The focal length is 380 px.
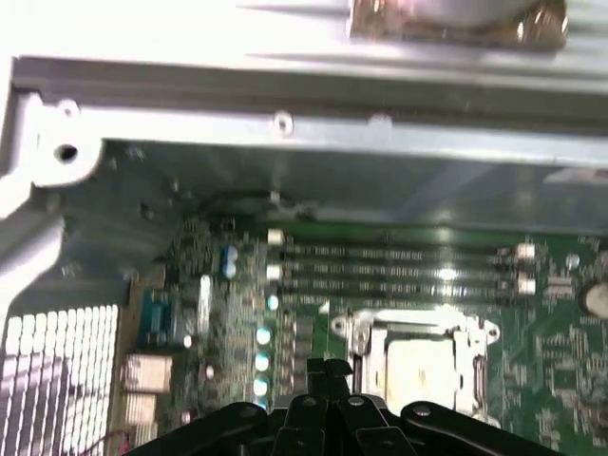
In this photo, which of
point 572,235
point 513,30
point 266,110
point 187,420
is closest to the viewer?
point 266,110

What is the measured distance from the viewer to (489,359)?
0.746 feet

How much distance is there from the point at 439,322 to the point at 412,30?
0.21 meters

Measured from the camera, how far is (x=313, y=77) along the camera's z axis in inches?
3.47

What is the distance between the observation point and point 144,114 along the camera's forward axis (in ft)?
0.29

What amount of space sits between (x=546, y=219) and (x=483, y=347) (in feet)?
0.27

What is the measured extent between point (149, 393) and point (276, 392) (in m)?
0.07

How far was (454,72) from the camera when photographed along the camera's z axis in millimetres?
281

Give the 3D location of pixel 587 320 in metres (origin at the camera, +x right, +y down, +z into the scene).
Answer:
(0.178, 0.055, 0.232)

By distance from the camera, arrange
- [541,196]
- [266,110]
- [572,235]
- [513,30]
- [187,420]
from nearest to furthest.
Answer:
[266,110] → [541,196] → [187,420] → [572,235] → [513,30]

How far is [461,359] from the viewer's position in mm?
219

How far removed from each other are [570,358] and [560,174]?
0.517 feet

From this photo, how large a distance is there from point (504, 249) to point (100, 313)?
22.8 centimetres

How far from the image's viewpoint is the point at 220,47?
0.28m

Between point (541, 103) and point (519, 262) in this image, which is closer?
point (541, 103)

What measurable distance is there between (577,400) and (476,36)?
25.5 centimetres

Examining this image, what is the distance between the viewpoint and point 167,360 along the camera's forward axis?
19.6 centimetres

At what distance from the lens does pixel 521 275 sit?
219mm

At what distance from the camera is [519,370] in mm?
227

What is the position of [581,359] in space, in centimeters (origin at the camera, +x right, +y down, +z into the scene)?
(17.2, 7.8, 22.9)

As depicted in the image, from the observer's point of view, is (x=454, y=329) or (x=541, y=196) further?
(x=454, y=329)

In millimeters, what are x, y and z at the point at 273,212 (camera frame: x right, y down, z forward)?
(-17, -12, 225)

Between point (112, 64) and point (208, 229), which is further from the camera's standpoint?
point (208, 229)
